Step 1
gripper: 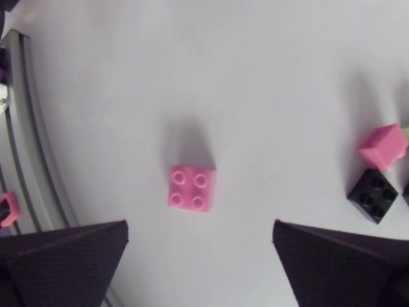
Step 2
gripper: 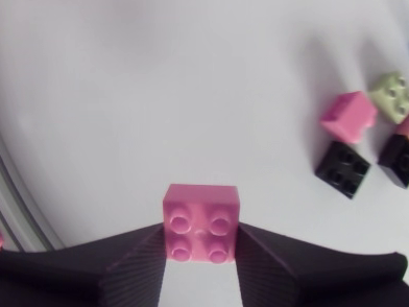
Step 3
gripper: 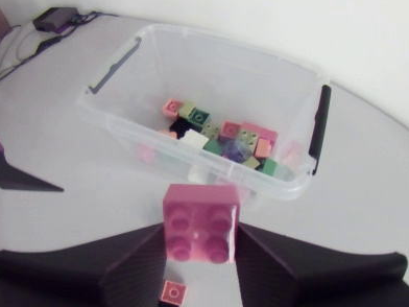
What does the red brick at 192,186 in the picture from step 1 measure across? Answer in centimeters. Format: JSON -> {"value_cm": 3.2}
